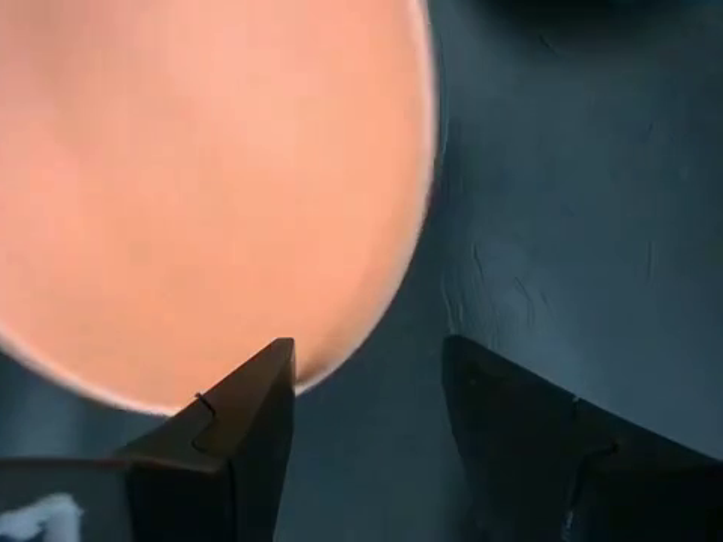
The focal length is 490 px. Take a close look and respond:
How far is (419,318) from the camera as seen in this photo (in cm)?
28.2

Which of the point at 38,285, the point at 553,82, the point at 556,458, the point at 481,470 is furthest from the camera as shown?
the point at 553,82

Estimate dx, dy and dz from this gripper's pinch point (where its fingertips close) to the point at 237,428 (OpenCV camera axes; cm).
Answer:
(-1.8, 0.2, -4.7)

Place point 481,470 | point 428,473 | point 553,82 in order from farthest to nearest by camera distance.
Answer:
point 428,473
point 553,82
point 481,470

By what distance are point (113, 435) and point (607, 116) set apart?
0.36 meters

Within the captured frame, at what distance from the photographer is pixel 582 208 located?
0.26m

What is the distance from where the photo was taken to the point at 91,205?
0.15 m

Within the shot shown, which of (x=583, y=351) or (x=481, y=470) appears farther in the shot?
(x=583, y=351)

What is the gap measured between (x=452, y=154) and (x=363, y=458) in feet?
0.64

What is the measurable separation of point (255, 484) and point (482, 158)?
219mm

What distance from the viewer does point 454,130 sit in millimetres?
250

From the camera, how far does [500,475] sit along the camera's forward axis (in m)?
0.08

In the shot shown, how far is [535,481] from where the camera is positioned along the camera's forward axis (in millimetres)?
70

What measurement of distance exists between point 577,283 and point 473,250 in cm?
5.7

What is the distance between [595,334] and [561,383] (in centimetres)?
3.4

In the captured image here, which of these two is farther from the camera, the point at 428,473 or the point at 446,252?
the point at 428,473

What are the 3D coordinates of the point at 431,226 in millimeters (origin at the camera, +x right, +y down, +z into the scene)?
(37, -24, 266)

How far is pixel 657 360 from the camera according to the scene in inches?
10.88

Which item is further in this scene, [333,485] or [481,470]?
[333,485]

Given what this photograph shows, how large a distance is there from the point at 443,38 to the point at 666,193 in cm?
13.4

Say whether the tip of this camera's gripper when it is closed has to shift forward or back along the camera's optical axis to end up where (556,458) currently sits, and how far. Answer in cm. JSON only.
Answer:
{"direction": "back", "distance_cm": 4.4}

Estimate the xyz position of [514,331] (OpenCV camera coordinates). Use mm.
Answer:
(85, 34, 279)

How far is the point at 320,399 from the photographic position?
0.30 meters

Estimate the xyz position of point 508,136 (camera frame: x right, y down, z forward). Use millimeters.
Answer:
(73, -67, 249)

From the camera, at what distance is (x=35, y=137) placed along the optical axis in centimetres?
14.7

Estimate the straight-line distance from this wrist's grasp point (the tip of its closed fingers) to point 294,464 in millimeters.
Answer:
242

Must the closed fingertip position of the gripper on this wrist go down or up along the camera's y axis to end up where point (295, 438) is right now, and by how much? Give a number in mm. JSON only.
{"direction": "down", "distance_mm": 91}
